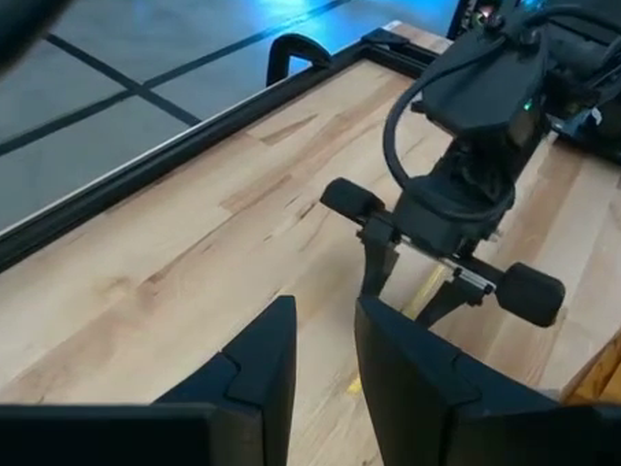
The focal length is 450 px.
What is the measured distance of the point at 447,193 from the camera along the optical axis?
12.20 inches

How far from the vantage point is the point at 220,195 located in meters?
0.47

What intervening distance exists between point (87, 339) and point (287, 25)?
3026 millimetres

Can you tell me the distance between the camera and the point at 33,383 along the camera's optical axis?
0.31 metres

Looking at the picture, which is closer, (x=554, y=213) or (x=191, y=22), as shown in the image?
(x=554, y=213)

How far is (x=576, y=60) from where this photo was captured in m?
0.29

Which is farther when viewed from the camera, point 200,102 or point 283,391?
point 200,102

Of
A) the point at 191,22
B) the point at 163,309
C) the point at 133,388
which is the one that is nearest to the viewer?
the point at 133,388

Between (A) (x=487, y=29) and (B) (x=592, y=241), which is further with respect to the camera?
(B) (x=592, y=241)

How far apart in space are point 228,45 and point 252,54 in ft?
0.56

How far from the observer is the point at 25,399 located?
0.989 feet

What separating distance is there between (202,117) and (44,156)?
0.71 metres

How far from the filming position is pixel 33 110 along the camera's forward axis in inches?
77.56

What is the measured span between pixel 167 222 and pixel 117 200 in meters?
0.06

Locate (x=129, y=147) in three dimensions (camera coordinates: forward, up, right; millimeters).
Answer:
(1876, 369, -781)

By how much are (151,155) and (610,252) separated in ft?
1.68

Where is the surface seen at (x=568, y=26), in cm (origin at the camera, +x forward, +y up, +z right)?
(29.9, 13.5, 16.8)

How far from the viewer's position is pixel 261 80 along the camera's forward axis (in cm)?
242.2

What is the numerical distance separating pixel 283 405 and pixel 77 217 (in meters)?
0.41

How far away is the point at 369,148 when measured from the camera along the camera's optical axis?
1.875ft

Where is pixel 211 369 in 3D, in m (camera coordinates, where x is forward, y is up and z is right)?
(0.067, -0.021, -0.015)

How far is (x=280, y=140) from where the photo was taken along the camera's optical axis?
55.8cm

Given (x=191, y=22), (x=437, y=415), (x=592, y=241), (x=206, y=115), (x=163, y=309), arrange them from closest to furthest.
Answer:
(x=437, y=415), (x=163, y=309), (x=592, y=241), (x=206, y=115), (x=191, y=22)
